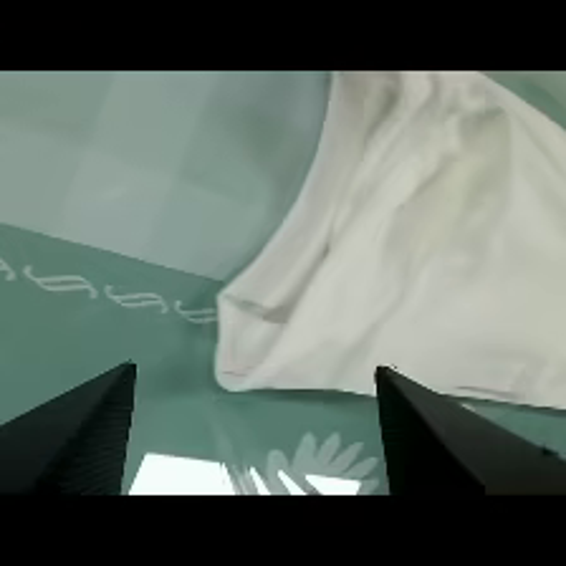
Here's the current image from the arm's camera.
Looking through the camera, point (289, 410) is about 35.0 cm away.
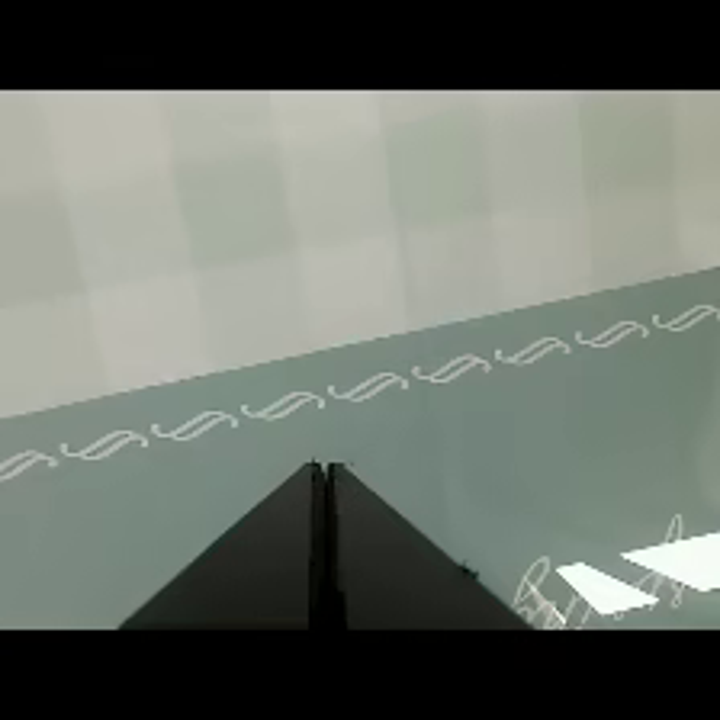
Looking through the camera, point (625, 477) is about 34.3 cm away.
